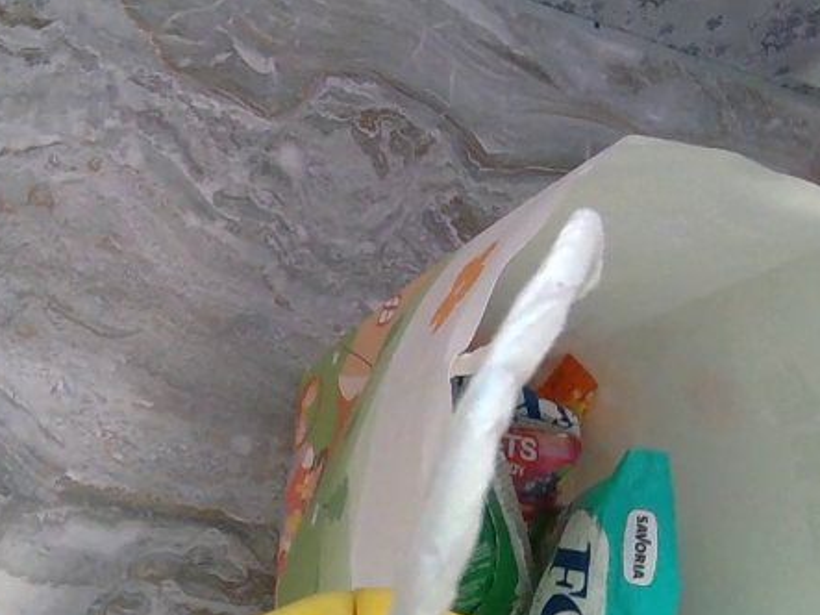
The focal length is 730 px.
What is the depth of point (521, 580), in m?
0.26
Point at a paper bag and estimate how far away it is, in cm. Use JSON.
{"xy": [748, 334], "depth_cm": 25.7}
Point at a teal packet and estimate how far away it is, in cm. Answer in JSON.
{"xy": [604, 604], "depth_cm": 23.3}
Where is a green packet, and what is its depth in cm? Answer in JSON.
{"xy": [493, 593], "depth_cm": 25.9}
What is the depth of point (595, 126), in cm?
51.2
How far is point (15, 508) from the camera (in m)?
0.34
